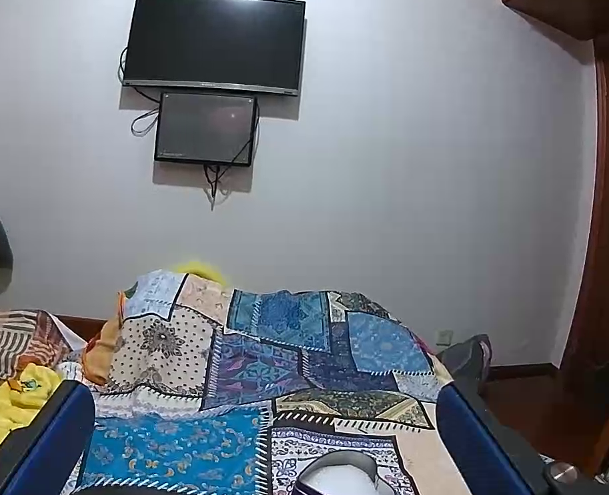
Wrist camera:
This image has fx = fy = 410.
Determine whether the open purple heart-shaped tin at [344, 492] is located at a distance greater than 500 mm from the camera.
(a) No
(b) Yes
a

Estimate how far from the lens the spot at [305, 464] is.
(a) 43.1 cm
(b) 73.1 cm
a

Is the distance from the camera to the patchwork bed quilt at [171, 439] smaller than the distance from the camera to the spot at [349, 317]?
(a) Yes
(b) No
a

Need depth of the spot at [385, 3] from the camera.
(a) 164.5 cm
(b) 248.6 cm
a

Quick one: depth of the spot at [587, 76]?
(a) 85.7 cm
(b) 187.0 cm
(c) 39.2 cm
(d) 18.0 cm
b

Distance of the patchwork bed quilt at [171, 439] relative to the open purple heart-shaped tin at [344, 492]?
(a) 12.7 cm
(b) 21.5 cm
b

